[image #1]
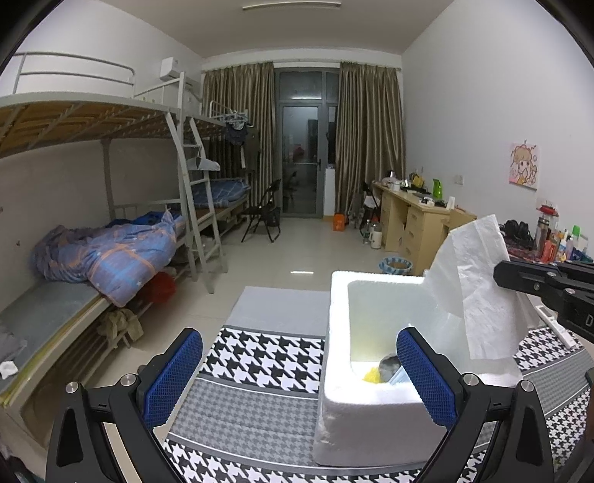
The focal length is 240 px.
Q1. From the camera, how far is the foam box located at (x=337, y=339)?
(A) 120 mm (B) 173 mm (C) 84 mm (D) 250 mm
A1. (B)

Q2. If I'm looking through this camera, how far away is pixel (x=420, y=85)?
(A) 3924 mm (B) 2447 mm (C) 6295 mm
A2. (B)

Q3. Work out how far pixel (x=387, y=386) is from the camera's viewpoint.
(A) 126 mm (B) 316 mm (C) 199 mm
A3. (A)

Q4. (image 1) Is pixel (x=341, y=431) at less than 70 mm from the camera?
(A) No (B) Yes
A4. (A)

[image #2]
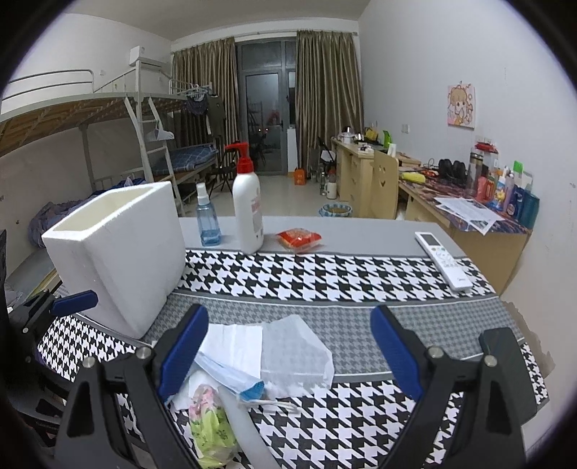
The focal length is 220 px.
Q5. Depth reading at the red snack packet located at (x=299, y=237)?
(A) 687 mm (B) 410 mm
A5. (B)

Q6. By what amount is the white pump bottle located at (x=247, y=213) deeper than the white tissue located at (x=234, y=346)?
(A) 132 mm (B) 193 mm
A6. (A)

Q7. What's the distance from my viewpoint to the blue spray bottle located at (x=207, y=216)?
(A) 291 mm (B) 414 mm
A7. (B)

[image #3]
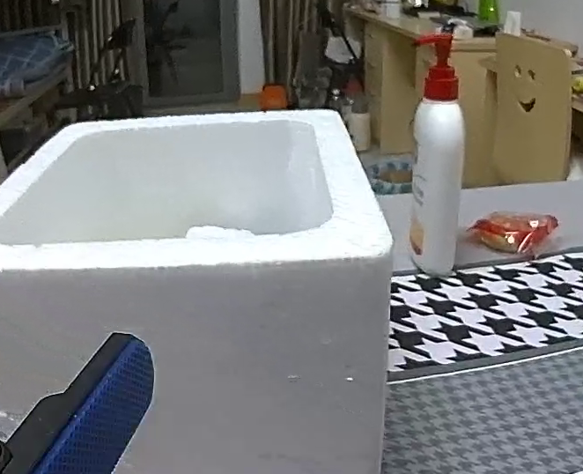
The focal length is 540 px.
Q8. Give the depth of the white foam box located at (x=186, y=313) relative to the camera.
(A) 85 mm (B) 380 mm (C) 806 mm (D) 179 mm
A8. (D)

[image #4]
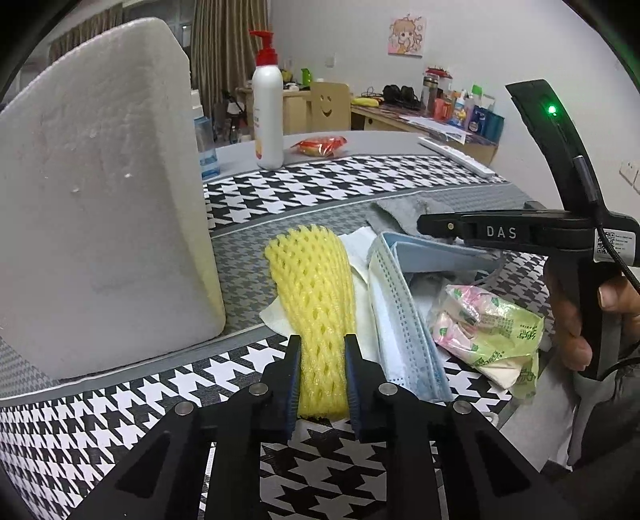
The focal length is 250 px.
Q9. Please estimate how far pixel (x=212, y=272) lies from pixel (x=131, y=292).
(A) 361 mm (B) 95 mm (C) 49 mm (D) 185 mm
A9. (C)

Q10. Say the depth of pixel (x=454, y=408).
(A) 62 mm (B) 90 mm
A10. (A)

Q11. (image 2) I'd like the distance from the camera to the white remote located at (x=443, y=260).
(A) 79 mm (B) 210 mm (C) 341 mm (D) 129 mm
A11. (C)

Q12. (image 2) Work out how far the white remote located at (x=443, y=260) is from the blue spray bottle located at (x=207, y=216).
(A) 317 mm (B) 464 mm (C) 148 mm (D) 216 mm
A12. (B)

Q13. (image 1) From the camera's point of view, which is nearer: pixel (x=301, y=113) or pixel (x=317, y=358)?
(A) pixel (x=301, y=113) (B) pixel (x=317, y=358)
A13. (B)

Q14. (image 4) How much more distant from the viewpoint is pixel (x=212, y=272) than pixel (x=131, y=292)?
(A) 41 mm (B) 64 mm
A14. (A)

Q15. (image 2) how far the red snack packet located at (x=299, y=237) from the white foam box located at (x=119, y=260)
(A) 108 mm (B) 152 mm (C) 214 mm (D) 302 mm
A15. (D)

